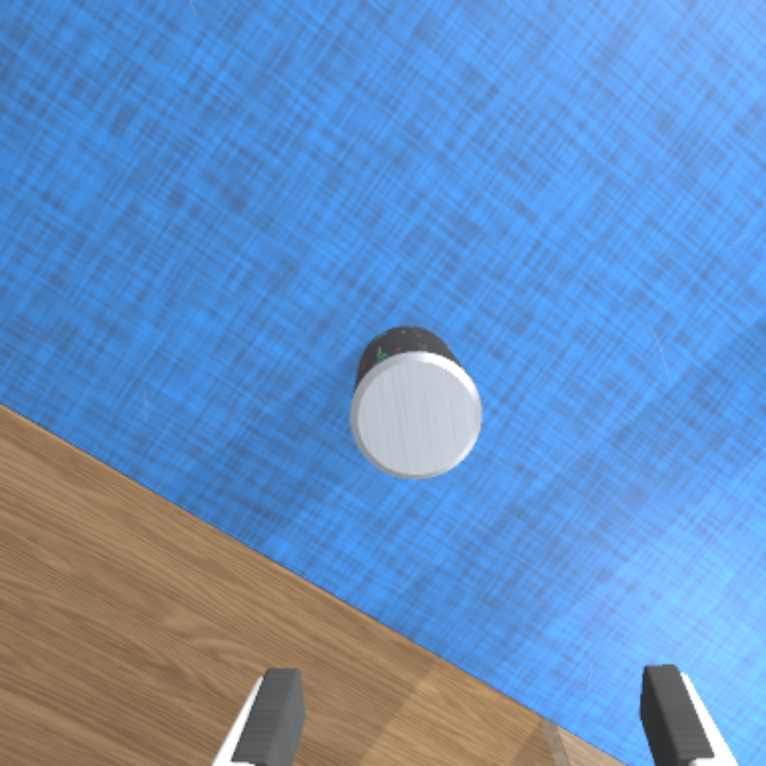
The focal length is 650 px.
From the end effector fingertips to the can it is 19.7 cm.
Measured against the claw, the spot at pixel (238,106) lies left.
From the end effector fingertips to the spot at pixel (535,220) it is 34.7 cm.
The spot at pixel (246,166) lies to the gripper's left.
